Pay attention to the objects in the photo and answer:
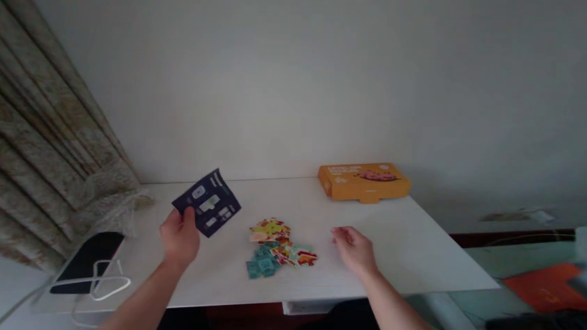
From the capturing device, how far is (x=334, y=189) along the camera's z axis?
0.633 meters

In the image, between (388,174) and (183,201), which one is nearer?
(183,201)

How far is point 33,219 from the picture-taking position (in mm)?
296

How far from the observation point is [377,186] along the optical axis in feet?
2.204

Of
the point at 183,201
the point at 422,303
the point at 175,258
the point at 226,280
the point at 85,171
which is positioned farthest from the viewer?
the point at 422,303

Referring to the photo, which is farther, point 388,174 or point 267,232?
point 388,174

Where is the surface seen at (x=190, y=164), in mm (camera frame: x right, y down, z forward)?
(-303, -4, 604)

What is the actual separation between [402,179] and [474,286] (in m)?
0.358

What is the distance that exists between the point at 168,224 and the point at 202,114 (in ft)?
1.434

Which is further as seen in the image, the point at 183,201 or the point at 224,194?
the point at 224,194

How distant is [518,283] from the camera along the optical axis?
30.31 inches

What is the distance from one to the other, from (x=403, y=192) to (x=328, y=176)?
22.3 centimetres

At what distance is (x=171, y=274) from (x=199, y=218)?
14.3 cm

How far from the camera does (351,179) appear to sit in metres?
0.661

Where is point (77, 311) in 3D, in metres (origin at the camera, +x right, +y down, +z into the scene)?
(-0.382, 0.347, 0.276)

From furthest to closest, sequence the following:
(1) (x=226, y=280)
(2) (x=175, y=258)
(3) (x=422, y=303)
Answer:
(3) (x=422, y=303) → (1) (x=226, y=280) → (2) (x=175, y=258)

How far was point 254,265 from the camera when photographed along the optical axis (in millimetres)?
410

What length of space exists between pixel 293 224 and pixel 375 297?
0.246 meters

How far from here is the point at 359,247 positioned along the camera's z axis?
0.440m

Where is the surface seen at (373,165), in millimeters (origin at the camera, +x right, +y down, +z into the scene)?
(245, 11, 749)

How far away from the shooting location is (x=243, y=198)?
0.579 m

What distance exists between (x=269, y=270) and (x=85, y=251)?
39.8 centimetres

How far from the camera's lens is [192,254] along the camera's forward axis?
1.053ft
